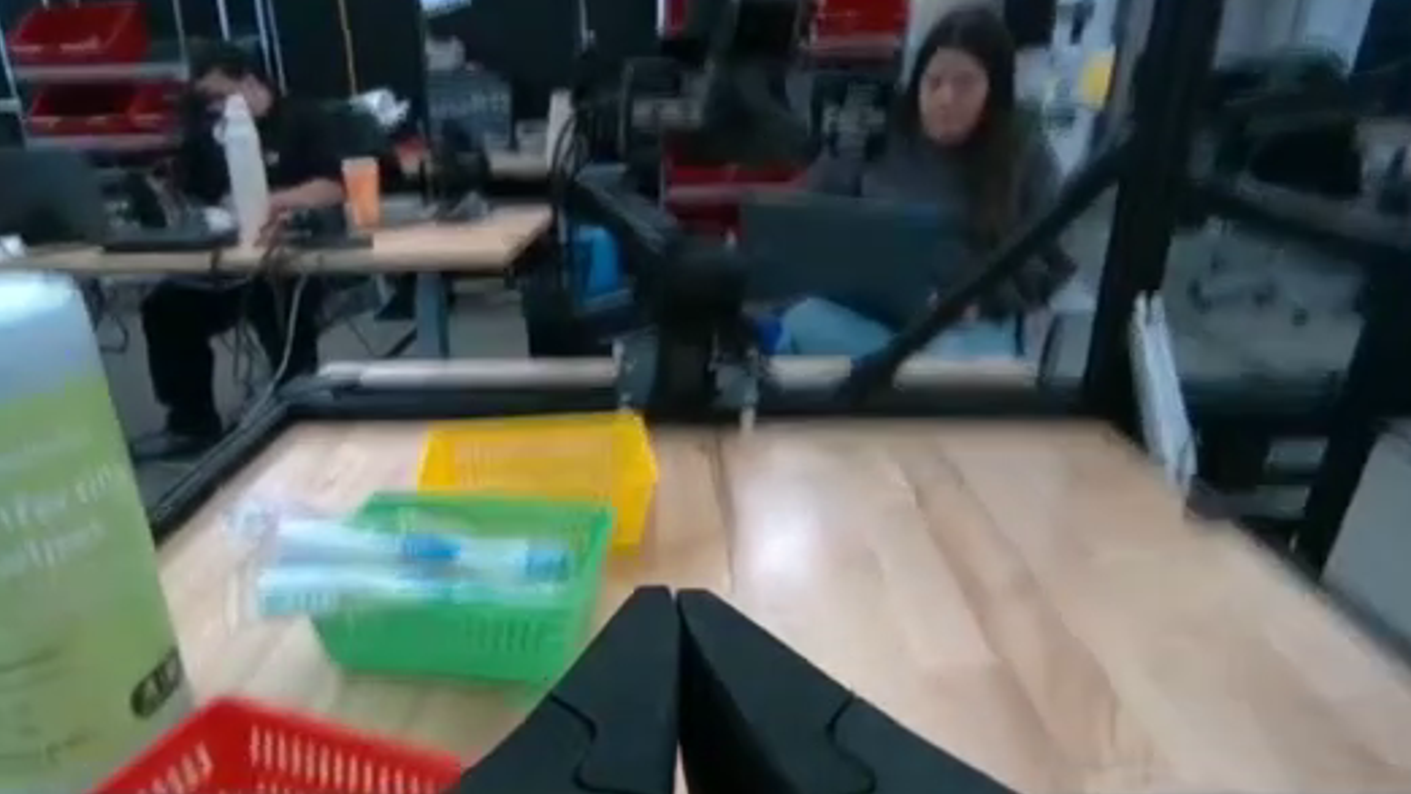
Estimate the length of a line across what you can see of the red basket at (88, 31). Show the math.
Real size ≈ 53.9 cm
Opposite edges: (11, 36), (146, 29)
Size in the image = √((146 - 11)² + (36 - 29)²) = 135 px
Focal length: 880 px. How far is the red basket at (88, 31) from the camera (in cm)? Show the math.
Distance from the camera = focal length · real size / size in the image = 880 · 53.9 / 135 = 351.3 cm
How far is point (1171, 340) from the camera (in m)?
0.693
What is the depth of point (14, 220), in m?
2.312
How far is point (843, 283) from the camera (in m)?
1.723
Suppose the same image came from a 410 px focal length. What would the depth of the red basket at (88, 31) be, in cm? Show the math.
Distance from the camera = focal length · real size / size in the image = 410 · 53.9 / 135 = 163.7 cm
